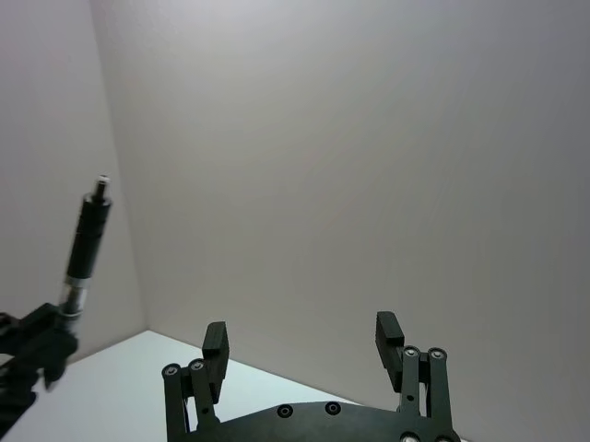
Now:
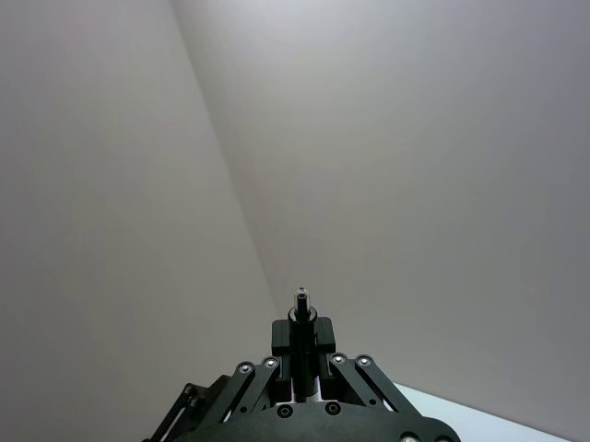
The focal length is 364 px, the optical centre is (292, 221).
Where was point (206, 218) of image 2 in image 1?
[76, 172]
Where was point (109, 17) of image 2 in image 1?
out of view
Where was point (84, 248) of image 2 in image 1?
out of view
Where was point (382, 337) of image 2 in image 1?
[235, 316]
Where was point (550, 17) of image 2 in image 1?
[401, 57]
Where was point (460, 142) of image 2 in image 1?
[327, 143]
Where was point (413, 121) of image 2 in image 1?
[293, 116]
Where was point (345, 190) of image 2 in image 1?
[225, 169]
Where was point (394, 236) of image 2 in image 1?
[261, 219]
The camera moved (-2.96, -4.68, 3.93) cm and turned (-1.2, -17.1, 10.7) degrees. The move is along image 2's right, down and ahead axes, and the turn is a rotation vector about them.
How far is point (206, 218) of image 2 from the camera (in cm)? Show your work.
In image 1: (76, 172)
Lens distortion: small
Without the rotation = (76, 172) rotated by (1.2, 17.1, -10.7) degrees = (198, 197)
Shift in y = 197 - 218 = -21 px
Pixels from centre = 197 - 221 = -24 px
Depth = (focal length × move down - pixels from centre × move ahead) / shift = (364 × (-4.68) - (-24) × 3.93) / (-21) = (-1703.52 - (-94.32)) / (-21) = -1609.2 / (-21) = 76.6 cm
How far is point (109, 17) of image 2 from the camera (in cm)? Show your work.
In image 1: out of view, so can't triangulate
Estimated depth ≈ 66.4 cm
